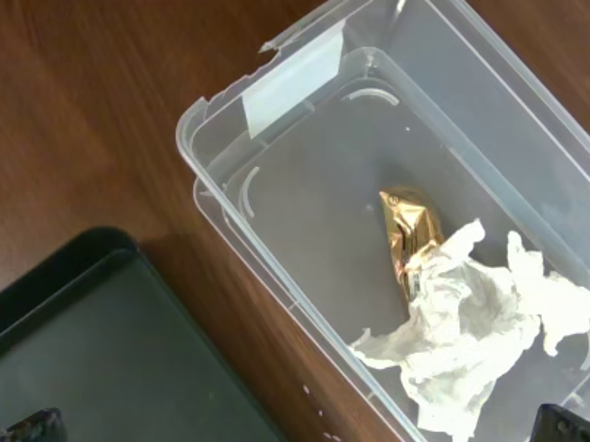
**Which way should the wrist camera pan, left or right, to push the gold wrapper out of the image soonest?**
Left.

**The gold wrapper lands on which side, right or left, if the image is flipped side-to-side?**
Left.

